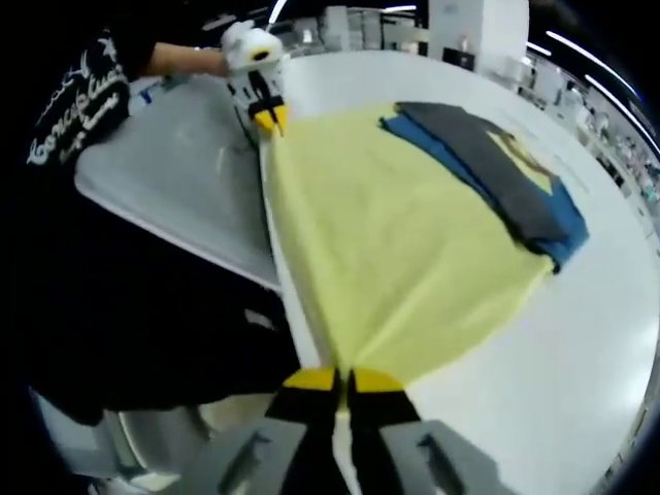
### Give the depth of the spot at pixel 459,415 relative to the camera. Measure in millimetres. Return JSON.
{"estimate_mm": 97}

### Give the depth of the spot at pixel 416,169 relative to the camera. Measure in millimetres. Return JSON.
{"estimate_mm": 189}

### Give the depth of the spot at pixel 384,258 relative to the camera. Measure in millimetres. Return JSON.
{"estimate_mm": 141}

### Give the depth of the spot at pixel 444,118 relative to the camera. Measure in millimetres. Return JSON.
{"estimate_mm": 241}

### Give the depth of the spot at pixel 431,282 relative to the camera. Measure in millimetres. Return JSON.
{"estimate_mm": 129}

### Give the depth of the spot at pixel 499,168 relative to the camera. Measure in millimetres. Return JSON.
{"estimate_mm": 192}

